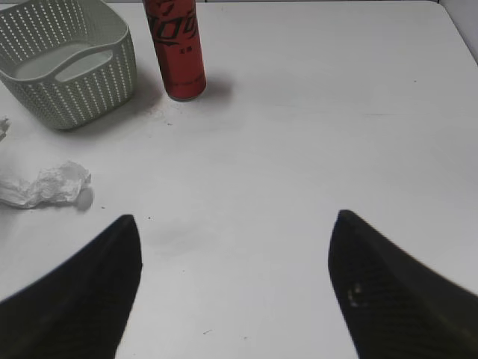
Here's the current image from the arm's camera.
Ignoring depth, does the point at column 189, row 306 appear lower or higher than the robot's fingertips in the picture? lower
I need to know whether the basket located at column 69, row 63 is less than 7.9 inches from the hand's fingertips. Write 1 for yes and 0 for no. 0
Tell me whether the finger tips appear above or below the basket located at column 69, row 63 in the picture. below
